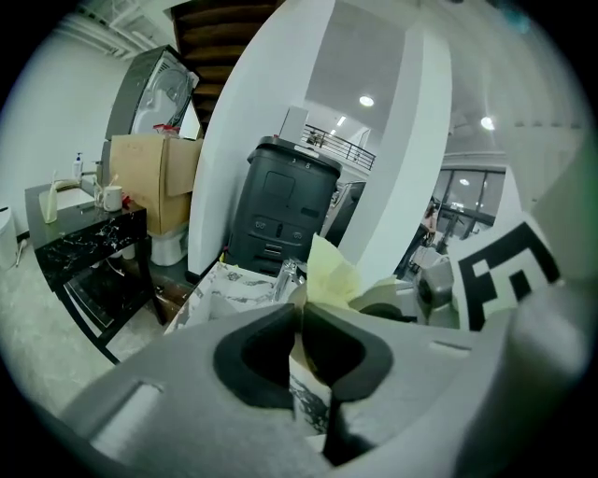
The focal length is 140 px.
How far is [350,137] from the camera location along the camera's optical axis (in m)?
5.110

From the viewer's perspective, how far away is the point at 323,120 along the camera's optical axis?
4.686 m

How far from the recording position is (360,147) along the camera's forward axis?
5.201 m

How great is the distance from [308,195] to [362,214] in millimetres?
314

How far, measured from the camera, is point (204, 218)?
69.8cm

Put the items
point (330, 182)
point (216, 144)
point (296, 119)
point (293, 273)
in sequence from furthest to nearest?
point (296, 119) > point (330, 182) > point (216, 144) > point (293, 273)

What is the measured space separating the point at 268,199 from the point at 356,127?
6181mm

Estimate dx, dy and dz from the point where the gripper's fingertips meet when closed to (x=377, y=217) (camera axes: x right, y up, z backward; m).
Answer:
(0.300, 0.129, -0.397)

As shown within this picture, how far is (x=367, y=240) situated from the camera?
53.0 centimetres

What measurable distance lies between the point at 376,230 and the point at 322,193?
16.03 inches

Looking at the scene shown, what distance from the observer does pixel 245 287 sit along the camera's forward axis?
0.434 metres

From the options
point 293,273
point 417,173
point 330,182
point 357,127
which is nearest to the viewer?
point 293,273

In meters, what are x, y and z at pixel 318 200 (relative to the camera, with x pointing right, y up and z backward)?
(0.112, 0.211, -0.806)

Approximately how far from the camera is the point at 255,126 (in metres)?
0.869

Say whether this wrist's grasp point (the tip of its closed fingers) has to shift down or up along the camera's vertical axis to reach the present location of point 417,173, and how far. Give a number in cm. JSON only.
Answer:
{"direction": "up", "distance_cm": 30.0}

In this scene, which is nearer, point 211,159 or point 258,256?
point 211,159

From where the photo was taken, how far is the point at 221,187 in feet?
2.539

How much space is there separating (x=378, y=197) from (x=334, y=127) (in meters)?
6.221

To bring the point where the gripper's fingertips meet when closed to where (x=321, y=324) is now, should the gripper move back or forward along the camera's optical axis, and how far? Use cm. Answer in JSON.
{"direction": "back", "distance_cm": 2.7}

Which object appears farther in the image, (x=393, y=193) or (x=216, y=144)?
(x=216, y=144)

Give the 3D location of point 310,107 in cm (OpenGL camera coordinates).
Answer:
(43.8, 482.9, -419.6)

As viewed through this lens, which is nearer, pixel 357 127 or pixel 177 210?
pixel 177 210

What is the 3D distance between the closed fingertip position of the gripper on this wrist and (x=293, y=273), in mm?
267

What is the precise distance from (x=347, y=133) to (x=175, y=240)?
670.8cm

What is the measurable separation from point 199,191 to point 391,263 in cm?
100.3

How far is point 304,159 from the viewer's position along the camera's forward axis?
70.1 cm

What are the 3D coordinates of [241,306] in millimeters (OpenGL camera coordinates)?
(-172, -212, -380)
